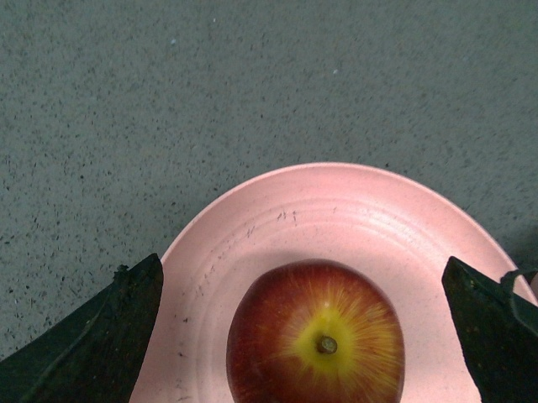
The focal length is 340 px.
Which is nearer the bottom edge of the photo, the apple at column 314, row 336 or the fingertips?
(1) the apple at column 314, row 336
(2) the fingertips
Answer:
1
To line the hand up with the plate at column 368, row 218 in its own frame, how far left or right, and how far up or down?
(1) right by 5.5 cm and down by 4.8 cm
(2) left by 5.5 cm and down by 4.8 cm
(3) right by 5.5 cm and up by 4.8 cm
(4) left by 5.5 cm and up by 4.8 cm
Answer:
1
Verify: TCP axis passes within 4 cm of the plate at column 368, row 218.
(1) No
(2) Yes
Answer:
1
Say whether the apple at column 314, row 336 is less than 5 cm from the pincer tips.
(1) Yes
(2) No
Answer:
1
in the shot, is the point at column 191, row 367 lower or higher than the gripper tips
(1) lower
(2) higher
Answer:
1
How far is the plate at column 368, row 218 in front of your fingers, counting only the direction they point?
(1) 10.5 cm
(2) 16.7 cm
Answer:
1
